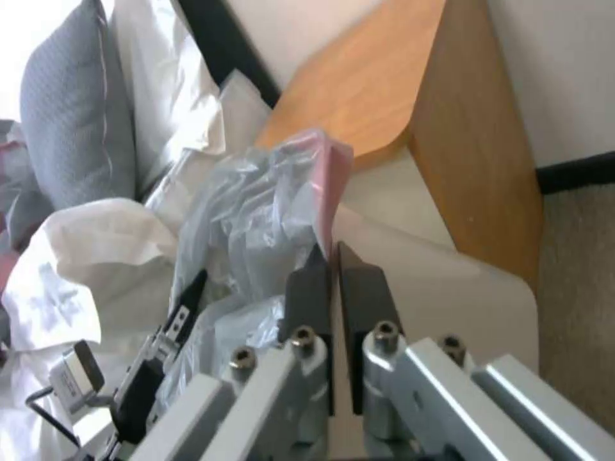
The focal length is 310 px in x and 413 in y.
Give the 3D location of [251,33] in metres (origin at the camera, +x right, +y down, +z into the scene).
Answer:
(-0.137, -0.362, 0.766)

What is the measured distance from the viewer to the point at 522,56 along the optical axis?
54.5 cm

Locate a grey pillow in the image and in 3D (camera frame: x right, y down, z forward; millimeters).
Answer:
[70, 109], at (-461, -178, 607)

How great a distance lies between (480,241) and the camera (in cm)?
42.6

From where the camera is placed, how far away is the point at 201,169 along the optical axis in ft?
2.158

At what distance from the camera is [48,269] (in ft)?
1.280

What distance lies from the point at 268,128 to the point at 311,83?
11.4cm

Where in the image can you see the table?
(372, 96)

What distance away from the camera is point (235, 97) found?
747mm

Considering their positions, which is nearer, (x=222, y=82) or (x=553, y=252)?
(x=553, y=252)

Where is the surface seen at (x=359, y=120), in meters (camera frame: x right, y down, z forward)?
(0.065, -0.103, 0.391)

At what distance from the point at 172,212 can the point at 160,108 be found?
20.4cm

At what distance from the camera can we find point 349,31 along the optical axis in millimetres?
623

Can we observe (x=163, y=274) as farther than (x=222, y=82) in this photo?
No

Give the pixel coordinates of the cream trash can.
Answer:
[449,289]

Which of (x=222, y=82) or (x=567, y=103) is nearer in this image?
(x=567, y=103)

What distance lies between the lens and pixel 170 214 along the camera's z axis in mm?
607

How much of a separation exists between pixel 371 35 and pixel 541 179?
0.450 metres

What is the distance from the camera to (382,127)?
0.345 metres

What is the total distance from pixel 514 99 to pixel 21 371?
0.902m
